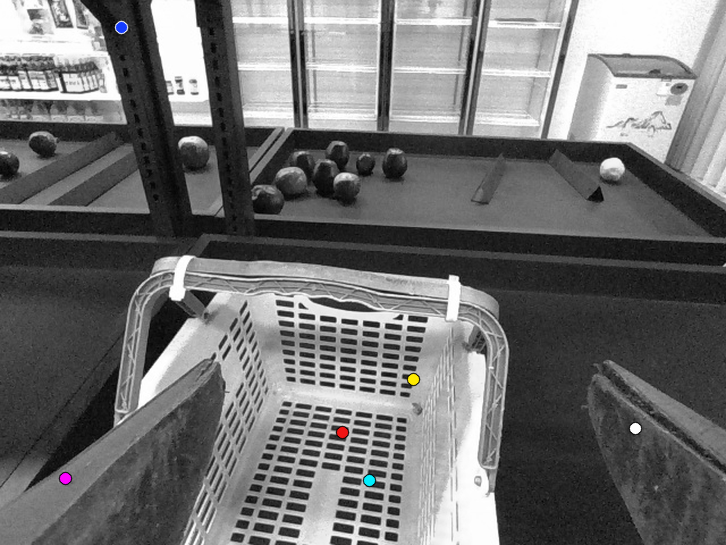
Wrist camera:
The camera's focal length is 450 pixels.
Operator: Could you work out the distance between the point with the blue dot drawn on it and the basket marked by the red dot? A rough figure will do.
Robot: Around 705 millimetres
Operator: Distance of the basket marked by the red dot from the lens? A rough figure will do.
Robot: Around 584 millimetres
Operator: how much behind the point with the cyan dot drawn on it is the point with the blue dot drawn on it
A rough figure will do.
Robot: Around 185 millimetres
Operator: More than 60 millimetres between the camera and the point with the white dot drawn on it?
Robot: Yes
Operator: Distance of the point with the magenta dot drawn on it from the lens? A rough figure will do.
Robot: Around 63 millimetres
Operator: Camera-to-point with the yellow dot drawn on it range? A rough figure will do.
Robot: Around 601 millimetres
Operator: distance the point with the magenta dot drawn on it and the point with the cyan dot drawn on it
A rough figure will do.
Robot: Around 511 millimetres
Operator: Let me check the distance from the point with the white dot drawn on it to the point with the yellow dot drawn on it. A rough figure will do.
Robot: Around 528 millimetres
